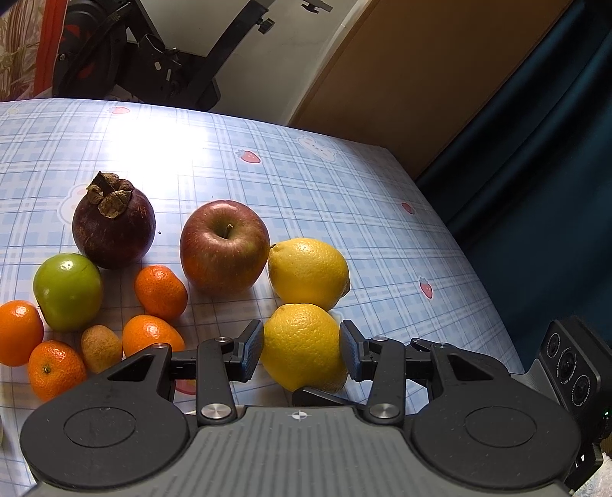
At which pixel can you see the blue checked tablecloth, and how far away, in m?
(344, 199), 0.366 m

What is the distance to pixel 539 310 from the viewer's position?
0.380 m

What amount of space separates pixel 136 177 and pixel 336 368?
0.766ft

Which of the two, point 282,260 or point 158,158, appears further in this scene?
point 158,158

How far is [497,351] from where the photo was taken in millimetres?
356

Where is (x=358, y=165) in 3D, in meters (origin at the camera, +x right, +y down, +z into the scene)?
(0.093, -0.156, 0.455)

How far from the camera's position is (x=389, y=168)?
1.715 feet

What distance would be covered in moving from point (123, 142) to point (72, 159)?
0.062m

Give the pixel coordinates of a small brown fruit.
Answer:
[101, 348]

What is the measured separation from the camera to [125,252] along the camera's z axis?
153 mm

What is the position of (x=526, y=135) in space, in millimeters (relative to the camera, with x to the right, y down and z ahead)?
(471, -259, 419)

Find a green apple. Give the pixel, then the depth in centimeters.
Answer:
(67, 290), 11.1 centimeters

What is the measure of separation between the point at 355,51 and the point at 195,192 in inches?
16.74

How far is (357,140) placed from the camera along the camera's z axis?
581 millimetres

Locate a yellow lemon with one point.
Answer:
(303, 346)

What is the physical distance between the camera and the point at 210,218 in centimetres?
17.4

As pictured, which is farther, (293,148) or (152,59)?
(152,59)

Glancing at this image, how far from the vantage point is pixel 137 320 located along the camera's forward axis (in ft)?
0.458

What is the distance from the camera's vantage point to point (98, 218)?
136 millimetres

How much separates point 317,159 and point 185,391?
0.346 metres

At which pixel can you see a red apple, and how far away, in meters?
[225, 244], 0.168 meters

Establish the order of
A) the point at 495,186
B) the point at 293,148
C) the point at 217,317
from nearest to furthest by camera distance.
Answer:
1. the point at 217,317
2. the point at 293,148
3. the point at 495,186

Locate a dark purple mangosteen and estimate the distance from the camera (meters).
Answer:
(114, 220), 0.140 meters
